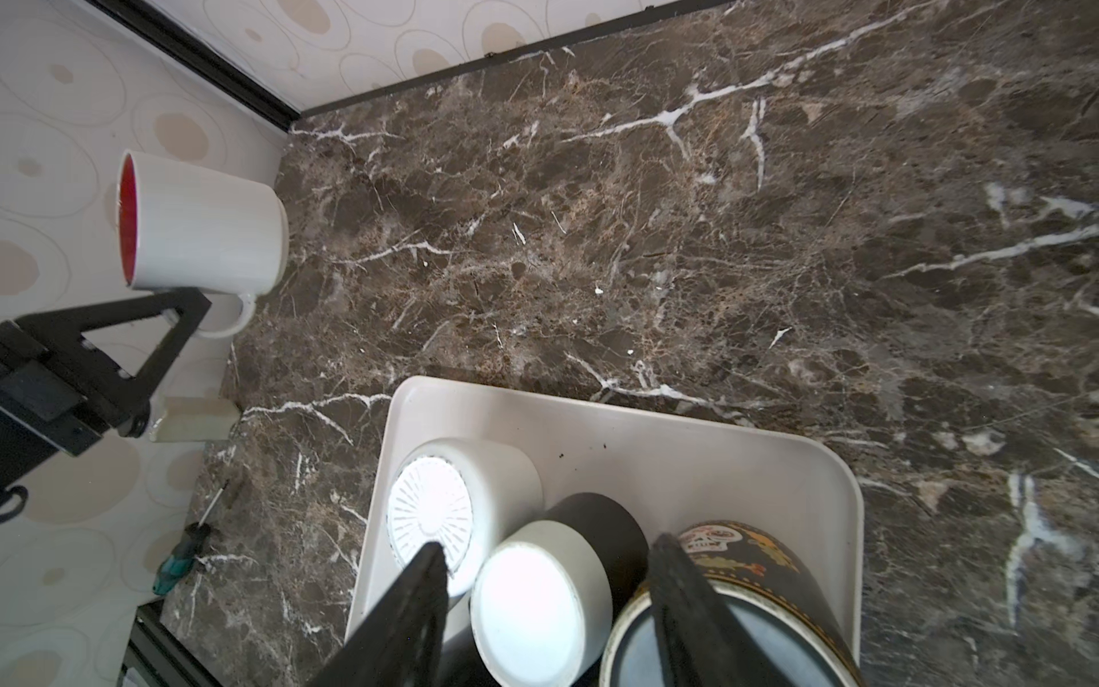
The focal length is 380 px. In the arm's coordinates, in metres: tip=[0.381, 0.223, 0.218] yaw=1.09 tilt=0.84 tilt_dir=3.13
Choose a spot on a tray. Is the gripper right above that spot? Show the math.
Tray: at (688, 470)
Where the gripper would land: (675, 485)
Error right in the image ≈ 0.010 m
Error up in the image ≈ 0.010 m
Image right, in the arm's axes = (cos(yaw), sin(yaw)) = (cos(1.09), sin(1.09)) = (0.462, 0.887)
Image up, in the arm's axes = (-sin(yaw), cos(yaw)) = (-0.887, 0.462)
Move = error right · image right + error up · image up = 0.010 · (0.462, 0.887) + 0.010 · (-0.887, 0.462) = (-0.004, 0.013) m
New position = tip + move = (0.381, 0.223) + (-0.004, 0.013) = (0.377, 0.236) m
Length of the move = √((-0.004)² + 0.013²) = 0.014 m
Lined up (within 0.02 m)? 0.014 < 0.02, so yes
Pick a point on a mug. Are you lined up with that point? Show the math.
Mug: at (204, 230)
Where the gripper would land: (675, 485)
Error right in the image ≈ -0.254 m
Error up in the image ≈ 0.155 m
Image right, in the arm's axes = (cos(yaw), sin(yaw)) = (cos(1.09), sin(1.09)) = (0.462, 0.887)
Image up, in the arm's axes = (-sin(yaw), cos(yaw)) = (-0.887, 0.462)
Move = error right · image right + error up · image up = -0.254 · (0.462, 0.887) + 0.155 · (-0.887, 0.462) = (-0.255, -0.154) m
New position = tip + move = (0.381, 0.223) + (-0.255, -0.154) = (0.126, 0.069) m
Length of the move = √((-0.255)² + (-0.154)²) = 0.298 m
Lined up (within 0.02 m)? 0.298 ≥ 0.02, so no
